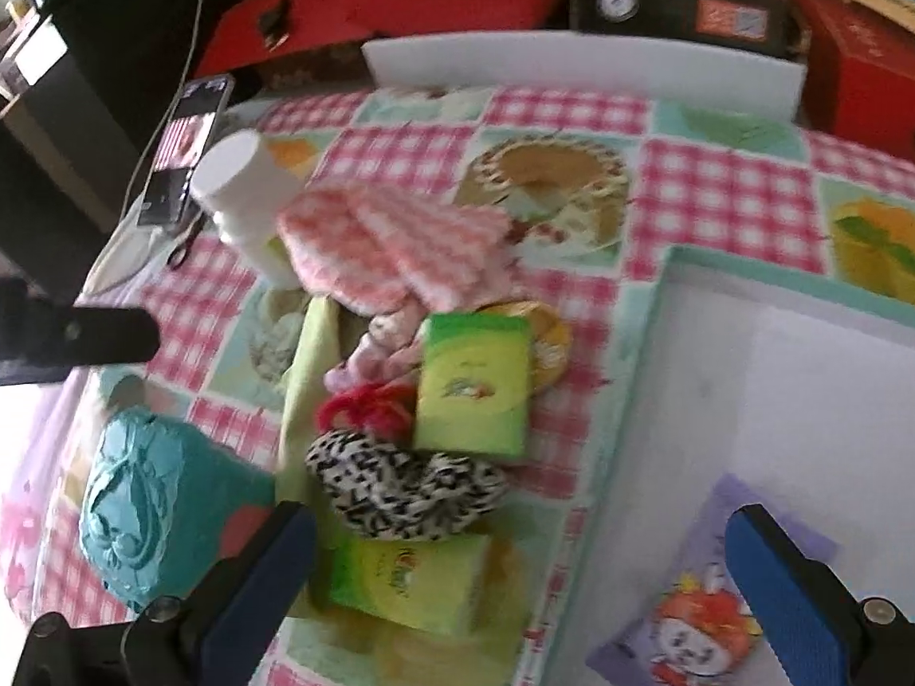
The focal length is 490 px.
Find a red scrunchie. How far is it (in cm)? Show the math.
Position in the image: (368, 409)
Edge pixels: (324, 403), (413, 413)
Size in pixels = √((413 - 324)² + (413 - 403)²) = 90 px
Actual size ≈ 3.8 cm
Distance from the camera = focal length × actual size / size in pixels = 490 × 3.8 / 90 = 20.7 cm
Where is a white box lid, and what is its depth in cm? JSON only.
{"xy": [866, 437], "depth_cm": 19.7}
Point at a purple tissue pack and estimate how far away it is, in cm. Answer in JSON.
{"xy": [683, 629], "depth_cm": 16.1}
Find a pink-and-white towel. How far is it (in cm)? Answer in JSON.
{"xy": [395, 254], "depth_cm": 24.3}
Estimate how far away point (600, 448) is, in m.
0.222
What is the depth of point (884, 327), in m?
0.212
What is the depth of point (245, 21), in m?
0.449
